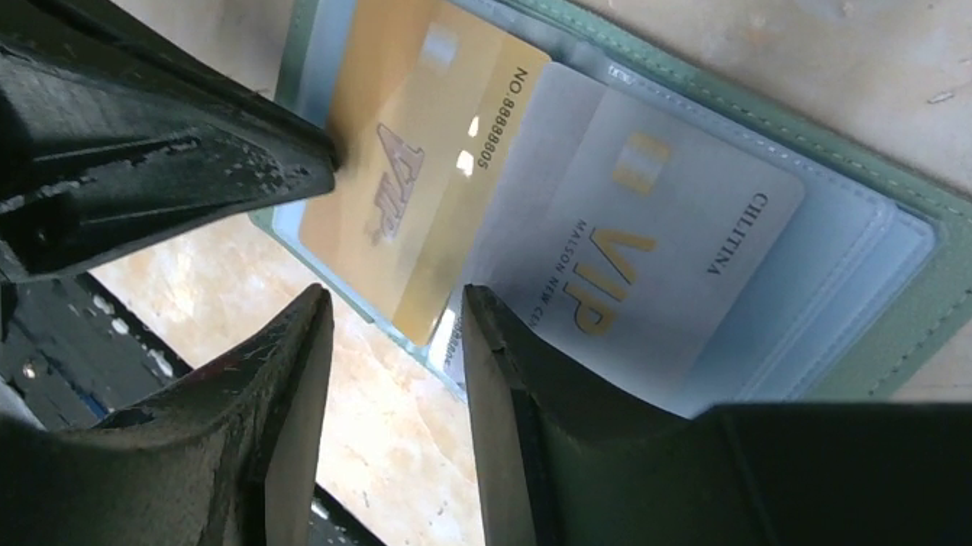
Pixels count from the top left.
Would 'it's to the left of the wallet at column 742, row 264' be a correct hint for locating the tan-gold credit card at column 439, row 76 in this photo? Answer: yes
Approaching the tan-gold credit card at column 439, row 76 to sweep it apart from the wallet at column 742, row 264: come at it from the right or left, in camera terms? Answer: right
